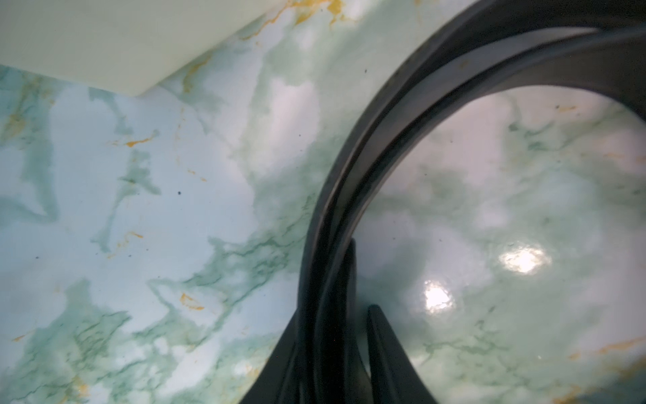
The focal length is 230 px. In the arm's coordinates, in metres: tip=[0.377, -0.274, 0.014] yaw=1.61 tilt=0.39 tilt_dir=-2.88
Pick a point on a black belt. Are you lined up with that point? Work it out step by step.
Black belt: at (313, 372)
Where the gripper would land: (332, 314)
Offset right in the picture ~ -0.005 m
Offset up in the picture ~ -0.005 m
Picture right, in the arm's axes = (cos(yaw), sin(yaw)) = (cos(1.61), sin(1.61)) = (-0.039, 0.999)
Picture up, in the arm's axes = (-sin(yaw), cos(yaw)) = (-0.999, -0.039)
Move = offset right * picture right + offset up * picture up = -0.005 * (-0.039, 0.999) + (-0.005) * (-0.999, -0.039) = (0.005, -0.005) m
New position = tip + move = (0.377, -0.274) + (0.005, -0.005) = (0.382, -0.279) m
Length of the move = sqrt(0.005**2 + (-0.005)**2) = 0.007 m
Lined up (within 0.02 m)? 0.007 < 0.02, so yes
